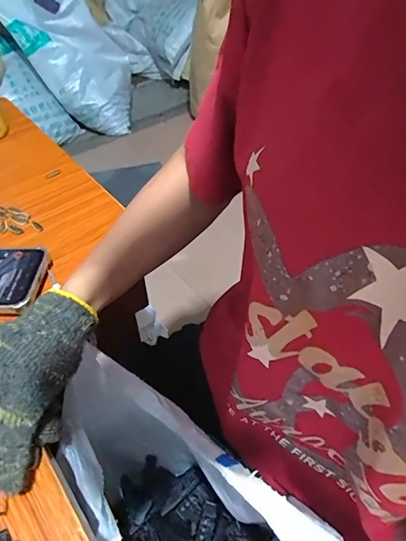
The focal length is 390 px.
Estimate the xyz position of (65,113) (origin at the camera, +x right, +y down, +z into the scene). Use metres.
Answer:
(-0.598, -0.671, 1.716)

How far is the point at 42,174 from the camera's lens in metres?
0.535

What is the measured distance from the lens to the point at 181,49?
1.881 m

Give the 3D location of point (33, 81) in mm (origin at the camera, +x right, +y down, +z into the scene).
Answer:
(-714, -784, 1671)

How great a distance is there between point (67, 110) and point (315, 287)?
70.80 inches

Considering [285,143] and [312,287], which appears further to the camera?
[285,143]

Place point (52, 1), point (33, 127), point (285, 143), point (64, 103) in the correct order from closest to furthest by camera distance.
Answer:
point (285, 143) < point (33, 127) < point (52, 1) < point (64, 103)

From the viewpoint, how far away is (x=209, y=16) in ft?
4.359

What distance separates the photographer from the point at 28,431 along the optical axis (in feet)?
0.822

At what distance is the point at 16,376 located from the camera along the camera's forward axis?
248 millimetres

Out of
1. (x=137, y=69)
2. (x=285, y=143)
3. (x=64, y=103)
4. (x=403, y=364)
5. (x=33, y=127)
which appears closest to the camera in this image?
(x=403, y=364)

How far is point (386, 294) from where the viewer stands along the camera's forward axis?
15.7 cm

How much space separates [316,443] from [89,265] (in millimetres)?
214

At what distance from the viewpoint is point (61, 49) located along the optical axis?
160.7 cm

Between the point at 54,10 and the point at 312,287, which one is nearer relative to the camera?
the point at 312,287

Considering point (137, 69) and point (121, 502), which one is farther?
point (137, 69)

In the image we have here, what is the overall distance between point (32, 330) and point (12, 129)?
0.466 metres

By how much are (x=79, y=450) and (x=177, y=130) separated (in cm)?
175.0

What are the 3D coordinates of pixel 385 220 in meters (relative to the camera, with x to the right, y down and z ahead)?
(0.070, -0.018, 0.155)

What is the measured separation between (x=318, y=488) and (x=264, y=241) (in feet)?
0.783

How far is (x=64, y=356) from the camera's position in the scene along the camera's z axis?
0.885 ft

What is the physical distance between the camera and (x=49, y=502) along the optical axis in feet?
0.859

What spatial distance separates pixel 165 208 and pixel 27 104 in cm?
155.8
